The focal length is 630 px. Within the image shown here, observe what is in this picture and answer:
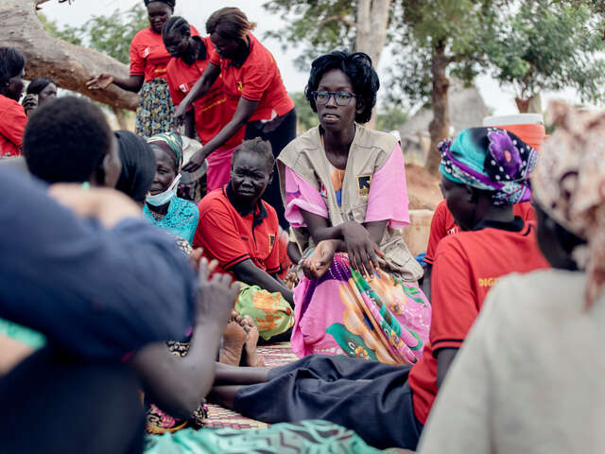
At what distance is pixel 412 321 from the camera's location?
3447 mm

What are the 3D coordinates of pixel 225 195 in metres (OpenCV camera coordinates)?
(-0.57, -0.24, 4.70)

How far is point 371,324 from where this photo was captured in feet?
11.2

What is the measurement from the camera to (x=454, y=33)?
578 inches

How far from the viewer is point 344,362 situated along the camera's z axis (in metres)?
2.94

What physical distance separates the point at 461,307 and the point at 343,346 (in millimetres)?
1511

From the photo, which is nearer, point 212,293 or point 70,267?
point 70,267

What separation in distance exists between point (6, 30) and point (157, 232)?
22.5 feet

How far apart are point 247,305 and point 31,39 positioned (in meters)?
4.85

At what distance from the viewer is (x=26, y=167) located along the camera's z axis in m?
1.62

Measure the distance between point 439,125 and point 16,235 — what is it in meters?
17.8

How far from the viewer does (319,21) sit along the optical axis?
1509 centimetres

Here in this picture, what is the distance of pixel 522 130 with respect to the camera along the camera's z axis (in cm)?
487

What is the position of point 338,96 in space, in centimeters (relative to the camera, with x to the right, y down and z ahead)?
(21, -74, 359)

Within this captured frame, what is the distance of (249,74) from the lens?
17.7ft

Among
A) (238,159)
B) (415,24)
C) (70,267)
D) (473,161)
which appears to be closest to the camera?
(70,267)

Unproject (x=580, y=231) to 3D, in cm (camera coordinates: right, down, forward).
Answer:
(56, 1, 128)

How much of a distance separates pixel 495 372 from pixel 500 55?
15.3m

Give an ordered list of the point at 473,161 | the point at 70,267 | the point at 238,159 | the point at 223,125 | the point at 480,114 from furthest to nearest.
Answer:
1. the point at 480,114
2. the point at 223,125
3. the point at 238,159
4. the point at 473,161
5. the point at 70,267

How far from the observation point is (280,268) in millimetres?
5328

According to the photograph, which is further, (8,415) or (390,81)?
(390,81)

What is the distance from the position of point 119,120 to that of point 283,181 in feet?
33.9

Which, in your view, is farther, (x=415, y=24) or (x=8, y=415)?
(x=415, y=24)
